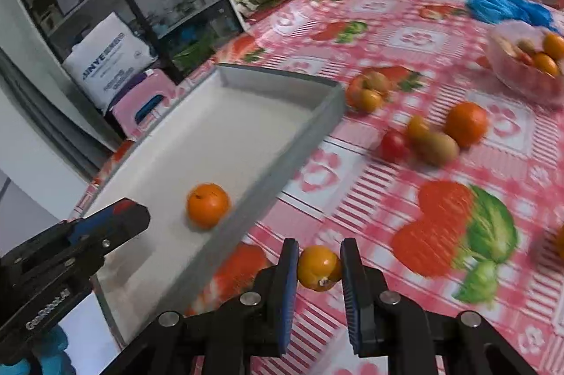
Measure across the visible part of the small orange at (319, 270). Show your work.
Actual size: about 2.1 cm
Endpoints: (319, 244), (319, 292)
Size in the image = 292 - 244 = 48 px
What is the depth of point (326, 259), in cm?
10.4
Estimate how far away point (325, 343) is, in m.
0.147
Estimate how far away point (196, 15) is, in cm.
117.4
